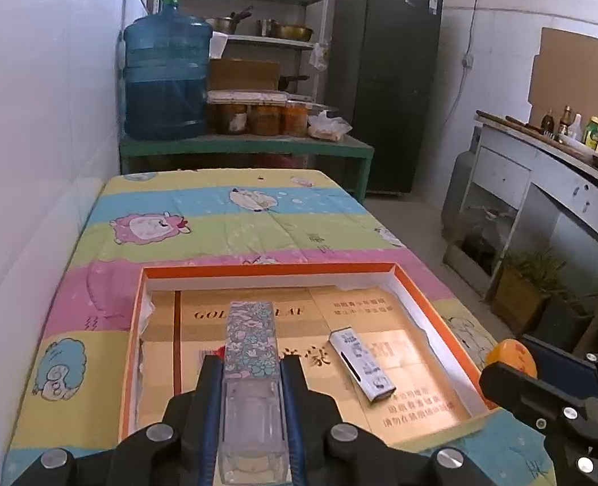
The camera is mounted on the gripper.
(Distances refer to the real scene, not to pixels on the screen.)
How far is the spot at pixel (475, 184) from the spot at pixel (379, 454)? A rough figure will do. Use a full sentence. The vector from the spot at pixel (475, 184) to the spot at pixel (379, 454) has a length of 1.62 m.
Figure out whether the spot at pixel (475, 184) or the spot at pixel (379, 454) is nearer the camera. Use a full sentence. When the spot at pixel (379, 454) and the spot at pixel (475, 184) are compared by distance to the camera, the closer is the spot at pixel (379, 454).
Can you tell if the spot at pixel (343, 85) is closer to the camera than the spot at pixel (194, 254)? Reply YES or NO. NO
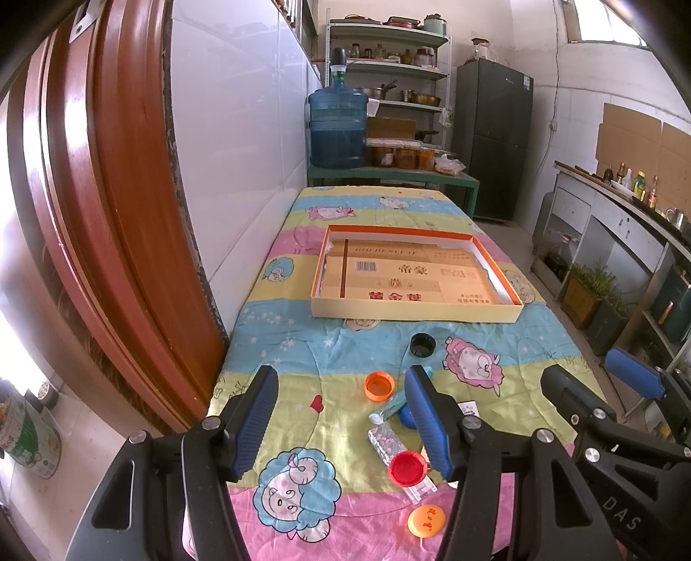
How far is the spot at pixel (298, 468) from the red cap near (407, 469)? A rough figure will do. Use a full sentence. The vector from the spot at pixel (298, 468) to the red cap near (407, 469) has a length of 0.09 m.
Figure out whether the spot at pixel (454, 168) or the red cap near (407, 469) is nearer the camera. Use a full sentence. When the red cap near (407, 469) and the spot at pixel (454, 168) are compared by distance to the camera, the closer is the red cap near (407, 469).
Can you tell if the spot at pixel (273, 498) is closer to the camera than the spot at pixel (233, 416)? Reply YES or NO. NO
